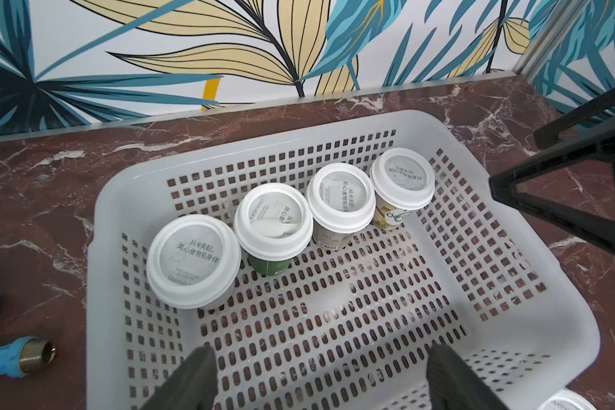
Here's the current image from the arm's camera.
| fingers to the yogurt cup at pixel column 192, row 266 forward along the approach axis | 12.9 cm |
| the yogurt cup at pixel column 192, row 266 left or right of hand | left |
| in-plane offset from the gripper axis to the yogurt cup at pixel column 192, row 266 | left 10.3 cm / down 7.8 cm |
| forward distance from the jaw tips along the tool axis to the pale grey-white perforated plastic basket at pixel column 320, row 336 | 14.2 cm |
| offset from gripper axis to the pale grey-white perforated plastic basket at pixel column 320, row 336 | left 0.1 cm / down 17.2 cm |
